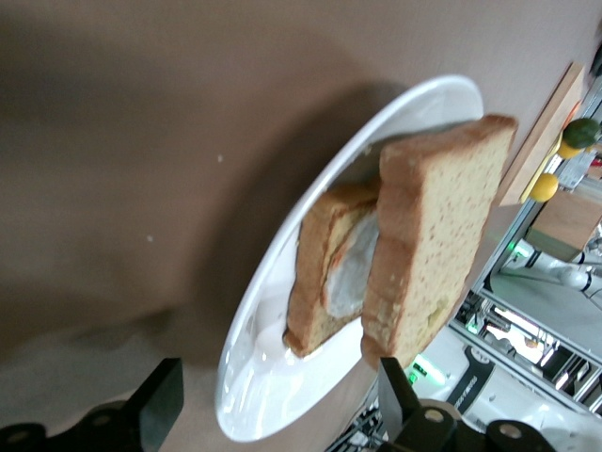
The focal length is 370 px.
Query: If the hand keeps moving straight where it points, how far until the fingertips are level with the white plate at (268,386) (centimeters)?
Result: 5 centimeters.
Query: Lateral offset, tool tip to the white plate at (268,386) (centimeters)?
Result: 1 centimeter to the left.
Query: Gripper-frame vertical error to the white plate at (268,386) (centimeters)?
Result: The gripper should go 3 centimeters down.
